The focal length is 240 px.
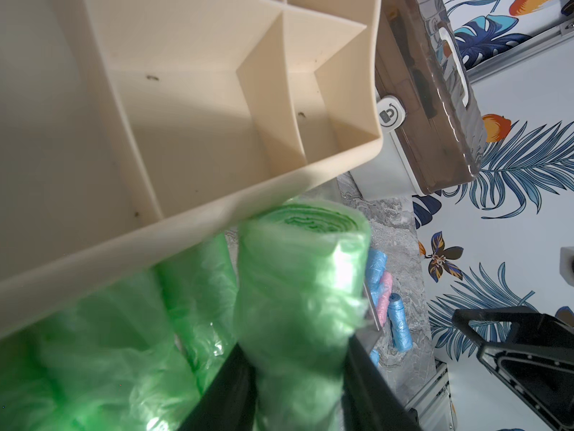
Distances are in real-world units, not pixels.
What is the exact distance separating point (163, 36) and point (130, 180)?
0.136 ft

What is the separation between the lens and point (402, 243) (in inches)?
24.46

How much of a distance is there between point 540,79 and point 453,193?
30.2 centimetres

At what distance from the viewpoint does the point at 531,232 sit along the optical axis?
53.7cm

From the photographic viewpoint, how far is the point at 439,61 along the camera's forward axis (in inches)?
13.01

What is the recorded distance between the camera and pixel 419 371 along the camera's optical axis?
595mm

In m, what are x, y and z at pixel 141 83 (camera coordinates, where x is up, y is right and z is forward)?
(0.041, -0.047, 0.079)

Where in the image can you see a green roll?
[296, 283]

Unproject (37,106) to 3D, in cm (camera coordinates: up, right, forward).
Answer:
(2.6, -6.4, 6.4)

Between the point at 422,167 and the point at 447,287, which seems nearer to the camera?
the point at 422,167

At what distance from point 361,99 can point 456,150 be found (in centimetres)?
33.4

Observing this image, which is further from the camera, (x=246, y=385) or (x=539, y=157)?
(x=539, y=157)

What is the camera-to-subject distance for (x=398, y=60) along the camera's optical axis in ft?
1.130

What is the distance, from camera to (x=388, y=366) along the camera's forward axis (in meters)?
0.520

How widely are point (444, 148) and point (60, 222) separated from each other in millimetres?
445

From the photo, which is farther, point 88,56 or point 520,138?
point 520,138

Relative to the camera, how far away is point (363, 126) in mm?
122

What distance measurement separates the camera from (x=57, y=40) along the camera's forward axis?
67 millimetres
